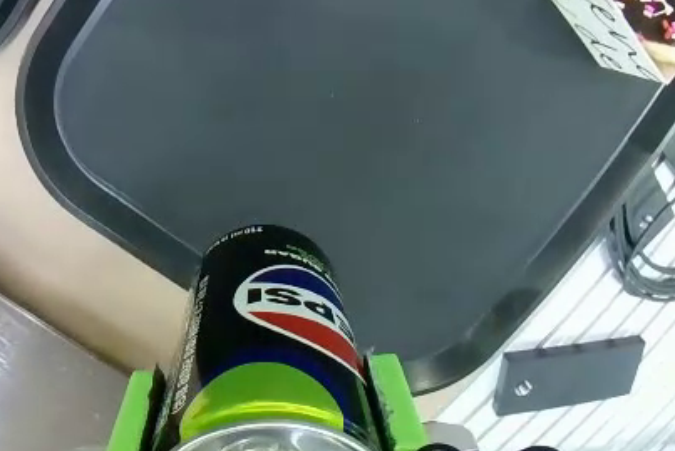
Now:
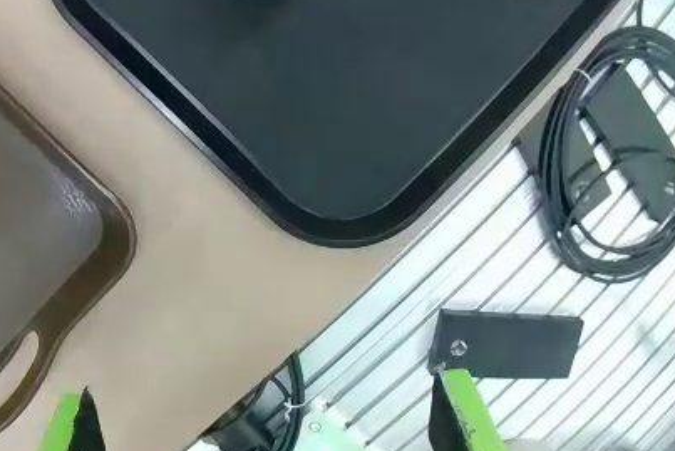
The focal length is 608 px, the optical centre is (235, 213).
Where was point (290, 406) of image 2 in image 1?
out of view
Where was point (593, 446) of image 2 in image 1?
[653, 443]
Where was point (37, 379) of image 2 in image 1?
out of view
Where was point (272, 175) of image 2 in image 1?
hidden
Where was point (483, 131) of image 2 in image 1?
[558, 252]
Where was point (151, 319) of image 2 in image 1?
out of view
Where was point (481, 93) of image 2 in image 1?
[557, 209]
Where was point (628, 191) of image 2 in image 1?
out of view
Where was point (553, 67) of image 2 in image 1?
[636, 169]
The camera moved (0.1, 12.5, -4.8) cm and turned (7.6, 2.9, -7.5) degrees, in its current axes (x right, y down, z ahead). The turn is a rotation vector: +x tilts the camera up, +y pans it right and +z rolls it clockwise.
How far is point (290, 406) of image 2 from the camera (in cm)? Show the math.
Same point in image 1: out of view, so can't triangulate
Depth by eye ≈ 51.7 cm
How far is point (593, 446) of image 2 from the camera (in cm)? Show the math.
Same point in image 1: (653, 443)
Lens distortion: too large to triangulate
Depth by eye ≈ 55.8 cm
